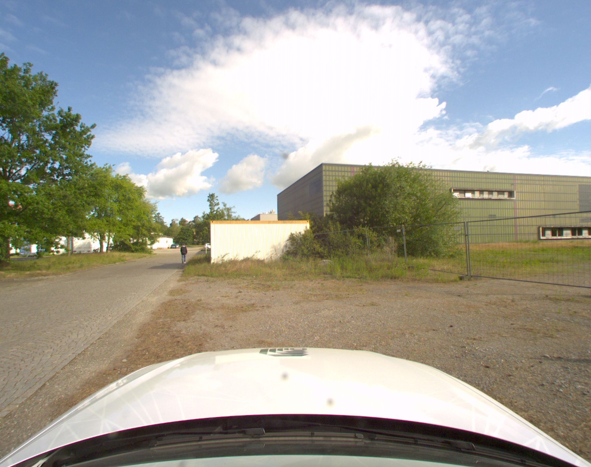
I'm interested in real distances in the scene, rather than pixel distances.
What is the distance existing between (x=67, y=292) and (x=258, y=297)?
21.3 ft

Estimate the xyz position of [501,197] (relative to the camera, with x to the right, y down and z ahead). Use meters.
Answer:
(28.30, -4.94, 41.85)

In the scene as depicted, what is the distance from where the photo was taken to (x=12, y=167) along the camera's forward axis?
1509 centimetres

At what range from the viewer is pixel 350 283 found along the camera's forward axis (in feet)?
32.7

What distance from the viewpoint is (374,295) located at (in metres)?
7.77

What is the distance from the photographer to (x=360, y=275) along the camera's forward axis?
11569 mm

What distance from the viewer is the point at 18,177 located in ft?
49.4

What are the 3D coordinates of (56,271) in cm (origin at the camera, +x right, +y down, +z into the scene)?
(-1320, 210, 1522)

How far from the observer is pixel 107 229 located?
96.1ft

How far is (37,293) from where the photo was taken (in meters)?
9.16

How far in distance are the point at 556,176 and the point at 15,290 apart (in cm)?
6025

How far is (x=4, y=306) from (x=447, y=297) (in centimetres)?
1110

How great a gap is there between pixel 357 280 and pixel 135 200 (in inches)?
1222

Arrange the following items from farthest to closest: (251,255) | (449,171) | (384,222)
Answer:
(449,171) > (384,222) > (251,255)

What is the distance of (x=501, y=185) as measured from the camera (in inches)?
1649

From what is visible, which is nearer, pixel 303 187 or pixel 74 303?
pixel 74 303

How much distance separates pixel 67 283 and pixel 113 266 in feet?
35.5

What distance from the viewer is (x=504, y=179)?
42037 millimetres

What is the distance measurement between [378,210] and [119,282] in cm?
1458

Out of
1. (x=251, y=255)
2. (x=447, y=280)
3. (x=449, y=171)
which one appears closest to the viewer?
(x=447, y=280)

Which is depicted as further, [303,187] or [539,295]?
[303,187]

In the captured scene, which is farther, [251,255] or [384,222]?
[384,222]

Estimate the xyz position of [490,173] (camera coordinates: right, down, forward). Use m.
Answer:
(26.38, -8.10, 41.35)
